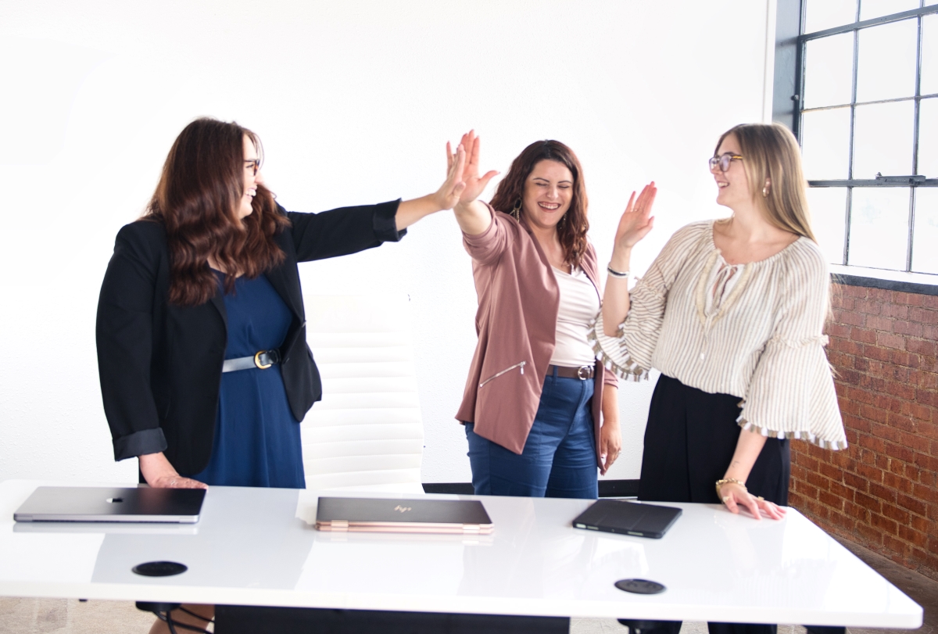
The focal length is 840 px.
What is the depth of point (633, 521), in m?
1.778
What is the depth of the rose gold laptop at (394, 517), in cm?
172.2
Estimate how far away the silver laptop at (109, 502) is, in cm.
171.9
